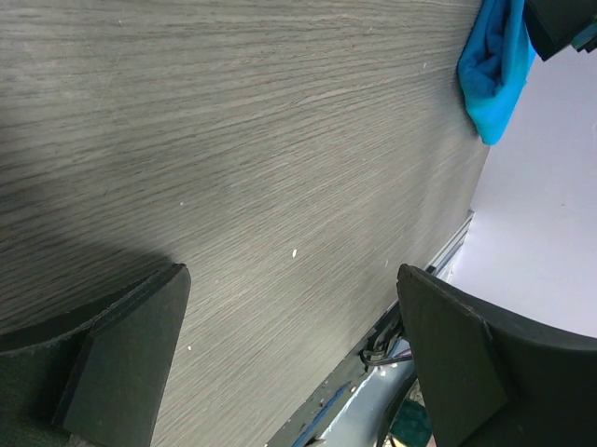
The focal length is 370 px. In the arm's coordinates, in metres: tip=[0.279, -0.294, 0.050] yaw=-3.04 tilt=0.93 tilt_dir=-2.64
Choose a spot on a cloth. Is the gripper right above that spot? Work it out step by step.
Cloth: pixel (498, 55)
Where the gripper would land: (226, 237)
Error right in the picture ≈ 0.287 m
Error up in the picture ≈ 0.053 m
Picture right, in the arm's axes = (cos(yaw), sin(yaw)) = (cos(-3.04), sin(-3.04)) = (-0.995, -0.101)
Picture up, in the arm's axes = (-sin(yaw), cos(yaw)) = (0.101, -0.995)
Move = error right * picture right + error up * picture up = 0.287 * (-0.995, -0.101) + 0.053 * (0.101, -0.995) = (-0.280, -0.082) m
New position = tip + move = (0.279, -0.294) + (-0.280, -0.082) = (-0.001, -0.376) m
Distance to move = sqrt((-0.280)^2 + (-0.082)^2) = 0.292 m
Lined up (within 0.02 m)? 0.292 >= 0.02, so no
